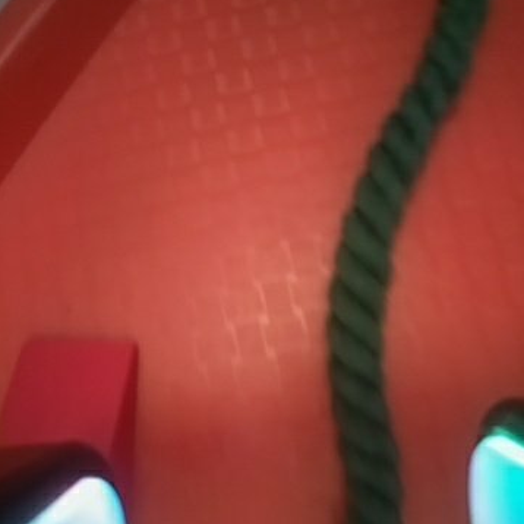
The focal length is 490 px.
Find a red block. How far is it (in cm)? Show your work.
Location: (72, 388)
Edge pixels: (0, 416), (133, 424)
Size in pixels = √((133 - 0)² + (424 - 416)²) = 133 px
Physical size ≈ 3.2 cm
Distance = focal length × physical size / size in pixels = 490 × 3.2 / 133 = 11.8 cm
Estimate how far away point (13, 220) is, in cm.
12.6
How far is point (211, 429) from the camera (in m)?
0.117
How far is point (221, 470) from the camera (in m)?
0.116
